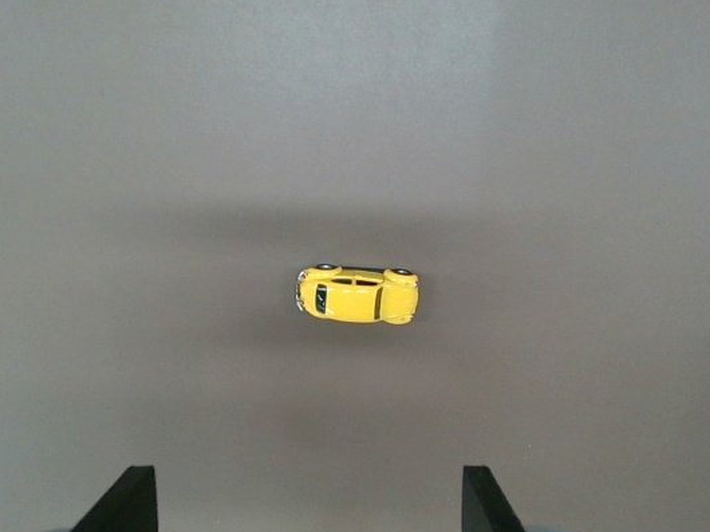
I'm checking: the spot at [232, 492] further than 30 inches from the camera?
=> no
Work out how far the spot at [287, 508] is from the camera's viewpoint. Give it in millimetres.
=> 545 millimetres or so.
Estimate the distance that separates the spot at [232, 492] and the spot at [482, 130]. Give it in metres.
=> ~0.44 metres
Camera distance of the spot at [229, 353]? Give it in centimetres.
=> Approximately 50 centimetres.
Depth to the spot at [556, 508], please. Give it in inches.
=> That's 22 inches.
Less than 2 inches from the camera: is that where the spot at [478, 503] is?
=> no
